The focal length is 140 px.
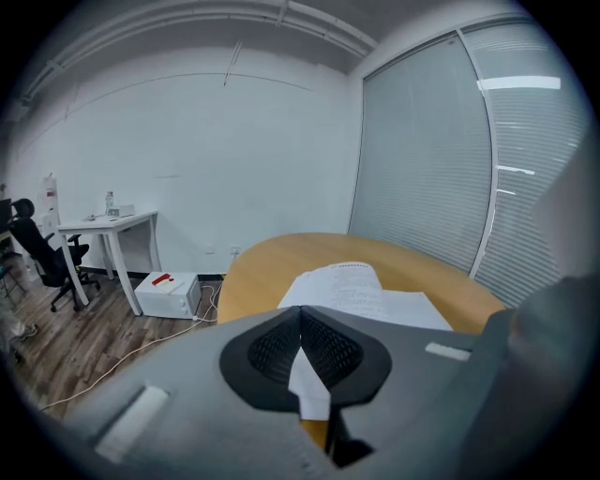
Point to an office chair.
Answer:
(37,253)

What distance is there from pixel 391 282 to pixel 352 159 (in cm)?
136.2

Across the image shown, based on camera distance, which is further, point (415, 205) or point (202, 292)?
point (202, 292)

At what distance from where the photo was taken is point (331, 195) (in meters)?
1.587

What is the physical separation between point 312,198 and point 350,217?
1.493 ft

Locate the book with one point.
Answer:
(360, 296)

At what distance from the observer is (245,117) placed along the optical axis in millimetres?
1048

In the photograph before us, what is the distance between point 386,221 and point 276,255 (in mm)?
951

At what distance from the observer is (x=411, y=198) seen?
31.62 inches

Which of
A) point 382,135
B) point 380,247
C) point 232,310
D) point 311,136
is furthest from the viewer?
point 311,136

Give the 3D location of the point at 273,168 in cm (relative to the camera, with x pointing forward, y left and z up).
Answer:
(129.2, 25.6, 69.2)

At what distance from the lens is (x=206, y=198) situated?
1.161 metres

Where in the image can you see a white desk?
(108, 225)

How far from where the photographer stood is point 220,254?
1354 mm

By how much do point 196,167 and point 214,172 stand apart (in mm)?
181

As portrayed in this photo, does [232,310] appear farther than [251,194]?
No

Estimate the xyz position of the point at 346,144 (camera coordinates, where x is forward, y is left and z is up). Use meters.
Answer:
(1.456, -0.559, 1.118)

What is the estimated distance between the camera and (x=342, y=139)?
55.99 inches

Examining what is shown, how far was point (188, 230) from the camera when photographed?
3.847ft

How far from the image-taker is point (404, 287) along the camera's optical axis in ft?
1.106
